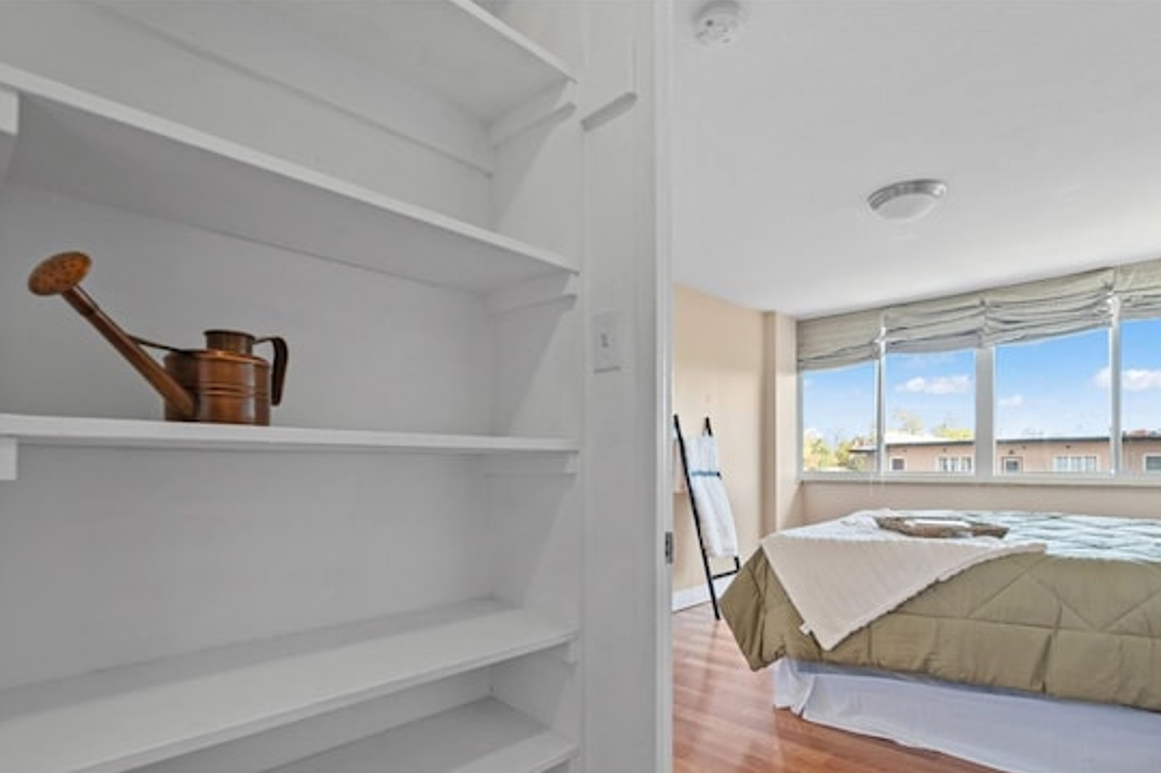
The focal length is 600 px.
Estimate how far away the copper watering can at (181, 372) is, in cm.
84.8
